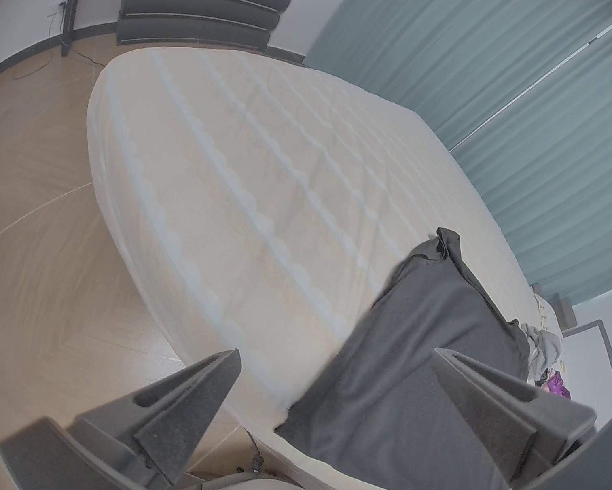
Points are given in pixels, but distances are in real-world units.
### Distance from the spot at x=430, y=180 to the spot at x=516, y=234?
1386 mm.

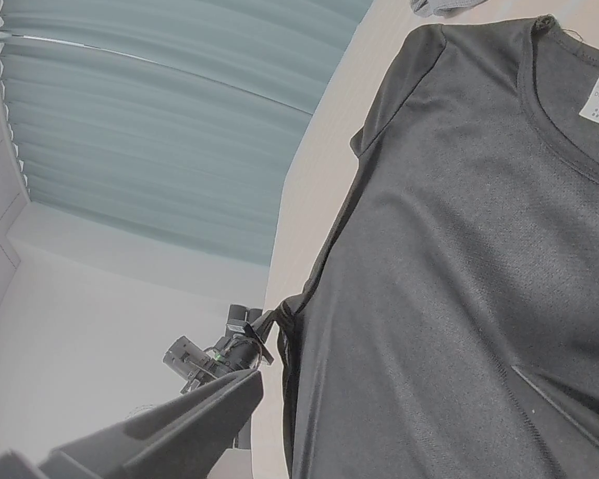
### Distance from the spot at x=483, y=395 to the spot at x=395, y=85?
311 mm.

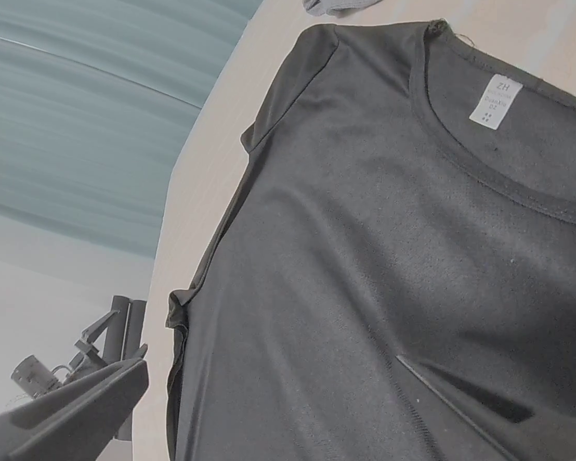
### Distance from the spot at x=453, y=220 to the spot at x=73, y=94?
1933 mm.

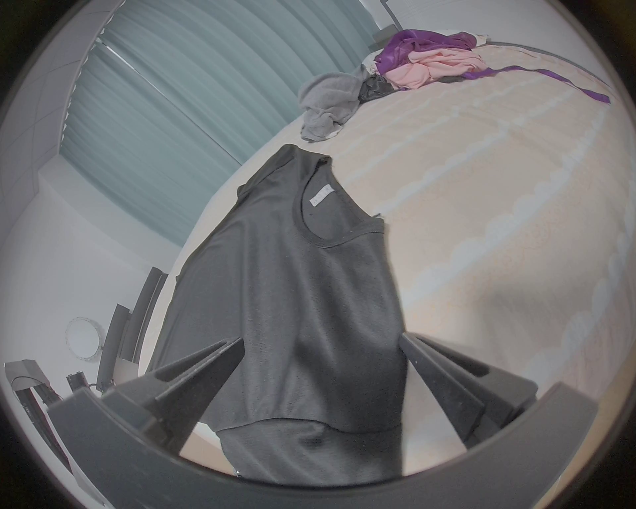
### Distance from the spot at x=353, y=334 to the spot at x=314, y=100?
433 mm.

